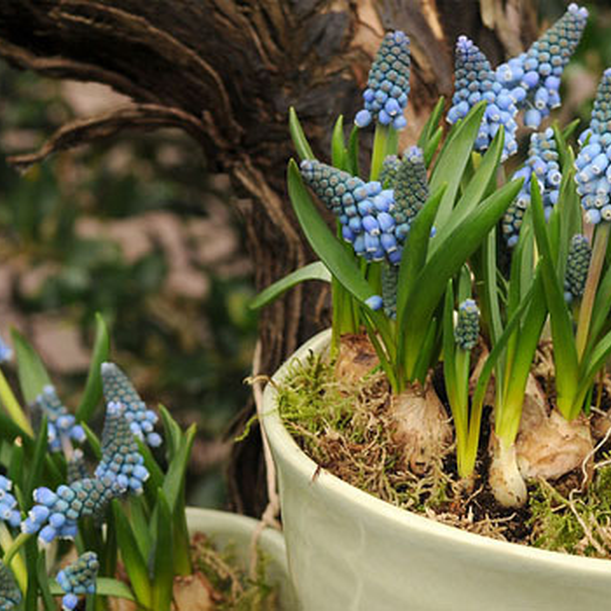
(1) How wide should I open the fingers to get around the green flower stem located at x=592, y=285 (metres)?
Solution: 0.004
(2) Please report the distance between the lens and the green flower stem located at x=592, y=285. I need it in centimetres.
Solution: 58.8
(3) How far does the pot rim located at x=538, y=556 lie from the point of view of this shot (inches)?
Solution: 21.2
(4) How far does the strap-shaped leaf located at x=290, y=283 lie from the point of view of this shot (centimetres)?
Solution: 62.8
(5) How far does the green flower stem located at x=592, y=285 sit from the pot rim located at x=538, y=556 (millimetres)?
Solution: 97
